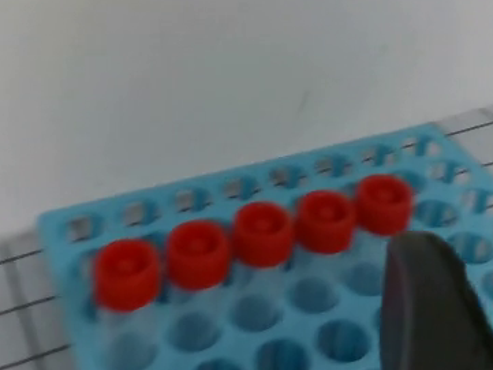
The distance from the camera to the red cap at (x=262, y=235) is 15.2 inches.
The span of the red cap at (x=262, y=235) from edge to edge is 1.1 inches.
